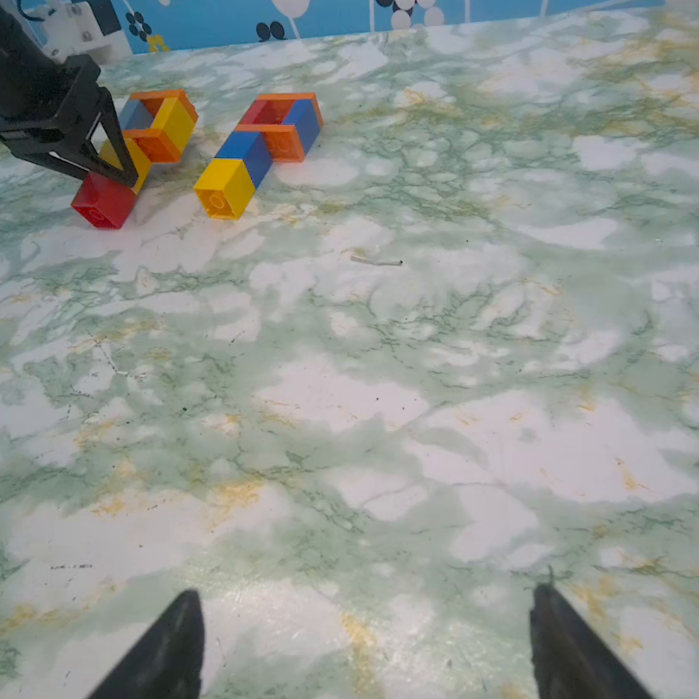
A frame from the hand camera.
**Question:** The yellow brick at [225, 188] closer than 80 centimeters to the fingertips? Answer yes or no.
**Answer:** Yes

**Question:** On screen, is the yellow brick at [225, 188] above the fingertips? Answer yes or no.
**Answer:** Yes

